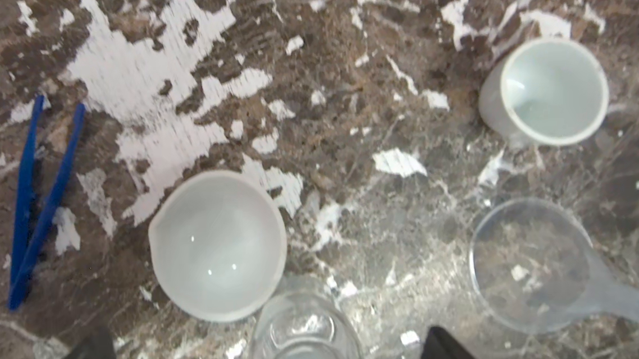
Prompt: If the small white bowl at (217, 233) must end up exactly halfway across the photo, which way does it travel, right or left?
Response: right

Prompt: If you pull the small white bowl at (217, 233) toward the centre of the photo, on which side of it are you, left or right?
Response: right

